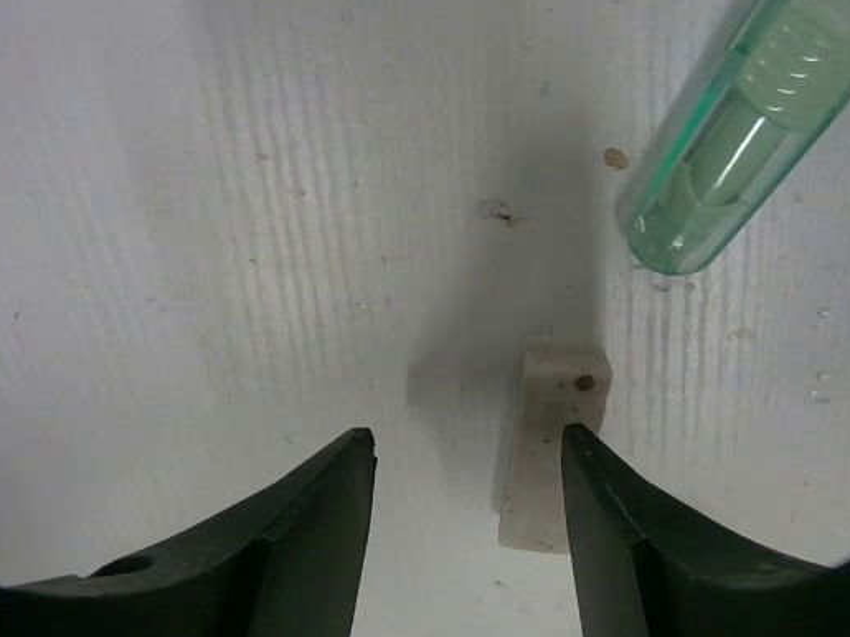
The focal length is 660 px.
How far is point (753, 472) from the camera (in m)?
0.169
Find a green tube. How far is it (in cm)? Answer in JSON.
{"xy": [829, 14], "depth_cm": 11.2}
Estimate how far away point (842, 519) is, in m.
0.173
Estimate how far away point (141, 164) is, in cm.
14.6
